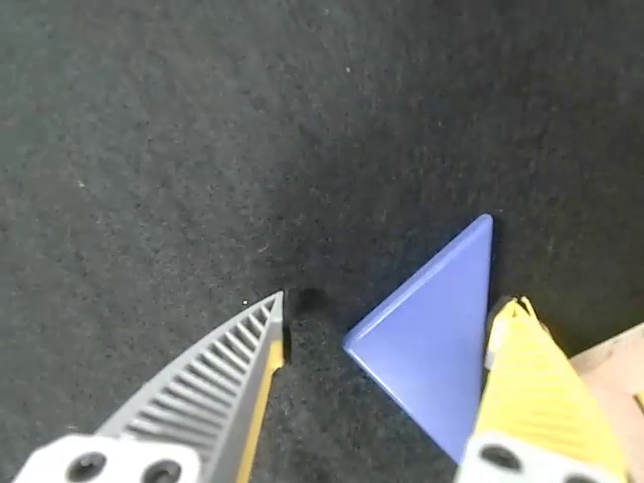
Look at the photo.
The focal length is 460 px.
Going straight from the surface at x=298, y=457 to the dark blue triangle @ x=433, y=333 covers five centimetres.
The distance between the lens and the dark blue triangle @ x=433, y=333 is eleven centimetres.
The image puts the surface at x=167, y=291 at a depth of thirteen centimetres.
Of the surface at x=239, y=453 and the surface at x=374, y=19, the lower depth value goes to the surface at x=239, y=453.
